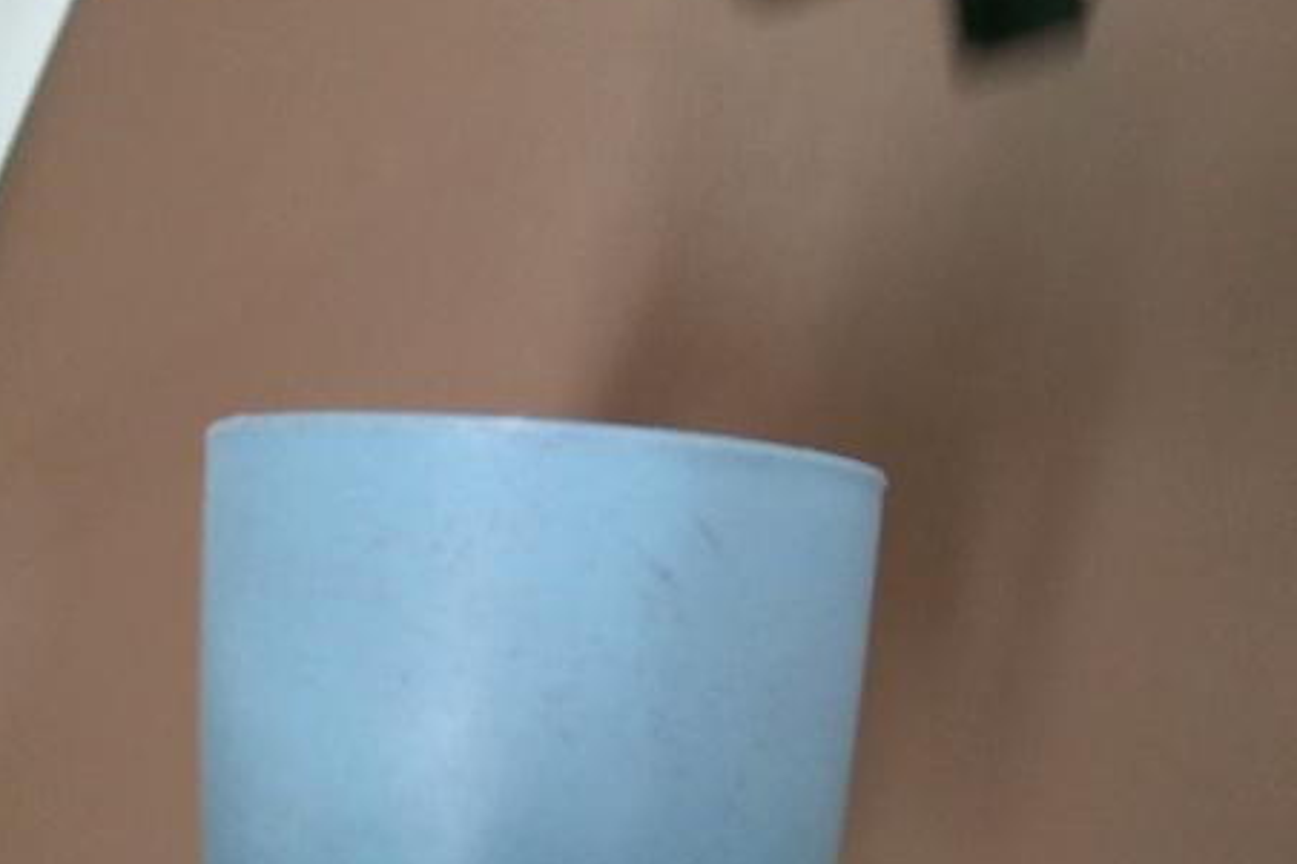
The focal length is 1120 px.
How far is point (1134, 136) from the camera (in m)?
0.479
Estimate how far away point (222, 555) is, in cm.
10.8
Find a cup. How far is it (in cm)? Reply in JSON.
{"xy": [532, 667], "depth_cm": 9.6}
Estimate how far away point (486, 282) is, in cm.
51.1
